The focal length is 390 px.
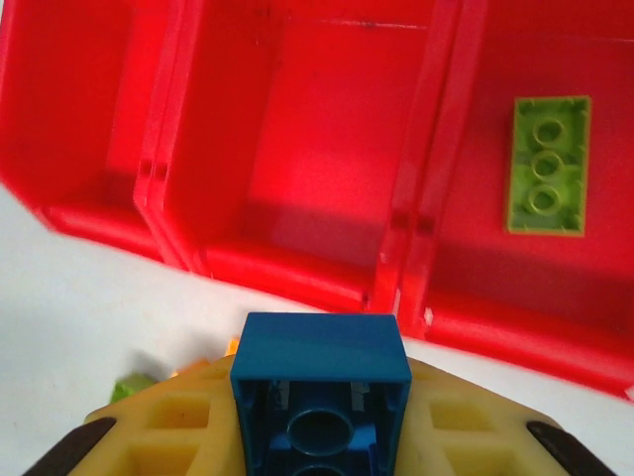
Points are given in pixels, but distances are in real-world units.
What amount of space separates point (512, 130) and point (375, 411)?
0.17 metres

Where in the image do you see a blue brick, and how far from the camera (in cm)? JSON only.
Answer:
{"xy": [319, 362], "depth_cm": 6.9}

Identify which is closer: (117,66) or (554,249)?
(554,249)

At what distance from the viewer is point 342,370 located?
0.07 meters

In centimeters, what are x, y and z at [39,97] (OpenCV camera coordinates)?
(-16.4, -8.3, 22.8)

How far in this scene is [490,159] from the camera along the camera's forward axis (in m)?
0.21

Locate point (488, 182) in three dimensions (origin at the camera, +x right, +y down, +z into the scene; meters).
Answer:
(0.093, -0.030, 0.208)

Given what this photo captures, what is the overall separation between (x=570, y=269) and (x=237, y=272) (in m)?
0.17

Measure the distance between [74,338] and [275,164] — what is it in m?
0.21

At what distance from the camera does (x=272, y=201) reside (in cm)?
24.3

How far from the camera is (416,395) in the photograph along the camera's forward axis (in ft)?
0.24

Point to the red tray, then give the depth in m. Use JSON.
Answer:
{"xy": [298, 281], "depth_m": 0.200}

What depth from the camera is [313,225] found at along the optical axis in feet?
0.78

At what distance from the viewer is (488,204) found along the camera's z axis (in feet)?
0.68

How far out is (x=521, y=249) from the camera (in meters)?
0.20

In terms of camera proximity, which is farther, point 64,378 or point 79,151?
point 64,378

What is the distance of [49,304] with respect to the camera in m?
0.31

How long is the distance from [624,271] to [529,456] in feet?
0.60

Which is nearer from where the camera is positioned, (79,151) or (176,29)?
(176,29)

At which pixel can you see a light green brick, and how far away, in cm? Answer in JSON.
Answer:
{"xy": [547, 165], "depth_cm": 18.3}
